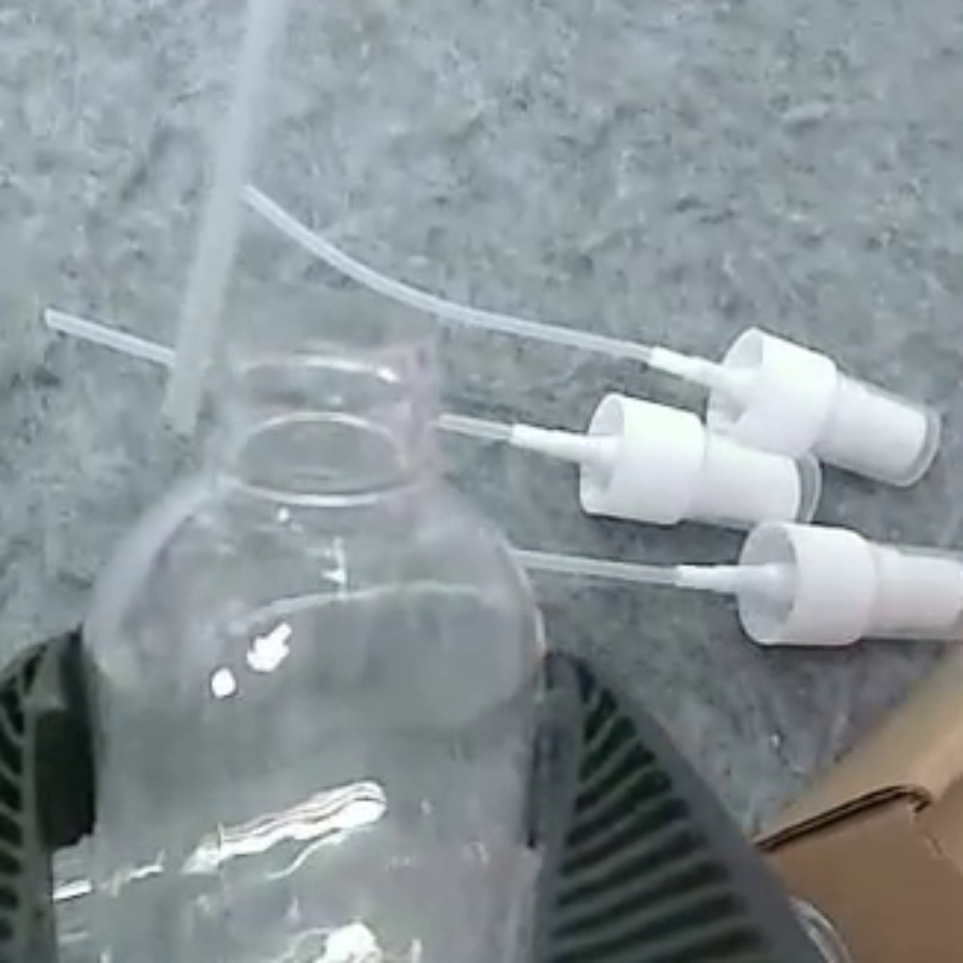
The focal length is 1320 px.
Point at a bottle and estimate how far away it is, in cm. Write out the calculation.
Location: (313, 631)
Edge pixels: (98, 734), (531, 734)
Size in pixels = 531 − 98 = 433 px
Physical size ≈ 4.4 cm
Distance = focal length × physical size ÷ size in pixels = 1320 × 4.4 ÷ 433 = 13.4 cm
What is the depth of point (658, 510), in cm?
23.5
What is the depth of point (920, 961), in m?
0.192
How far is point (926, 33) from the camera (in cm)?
31.8
